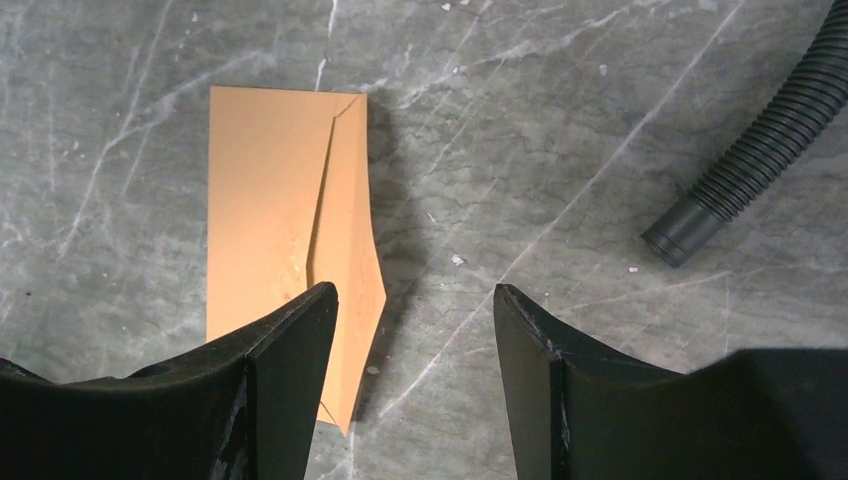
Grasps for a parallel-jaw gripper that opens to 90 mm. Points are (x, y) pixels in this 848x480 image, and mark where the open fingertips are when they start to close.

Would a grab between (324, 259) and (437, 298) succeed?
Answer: Yes

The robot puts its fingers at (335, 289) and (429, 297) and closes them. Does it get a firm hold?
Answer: Yes

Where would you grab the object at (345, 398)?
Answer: [[332, 238], [404, 358]]

